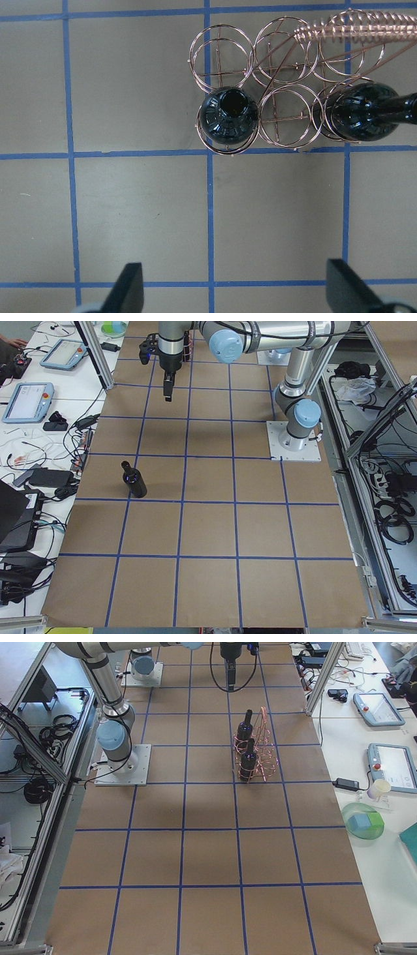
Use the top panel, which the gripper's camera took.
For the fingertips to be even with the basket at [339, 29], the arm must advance 47 mm.
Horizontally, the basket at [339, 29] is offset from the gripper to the right.
